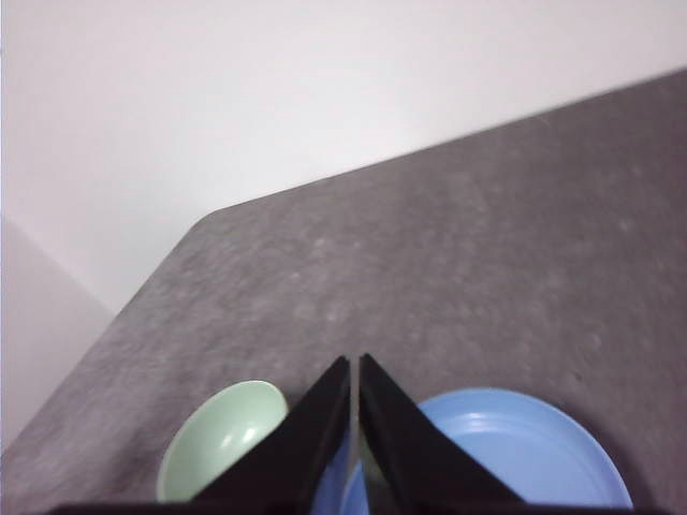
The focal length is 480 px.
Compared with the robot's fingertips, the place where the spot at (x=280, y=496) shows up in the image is lower.
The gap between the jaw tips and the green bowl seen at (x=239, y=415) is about 40.2 cm.
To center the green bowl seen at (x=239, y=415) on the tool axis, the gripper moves 11.3 cm to the left and 25.3 cm down.
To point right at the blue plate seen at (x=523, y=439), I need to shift 12.5 cm to the right and 18.4 cm down.
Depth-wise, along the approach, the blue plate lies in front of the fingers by 18.1 cm.
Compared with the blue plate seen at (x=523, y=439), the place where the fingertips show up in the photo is higher.
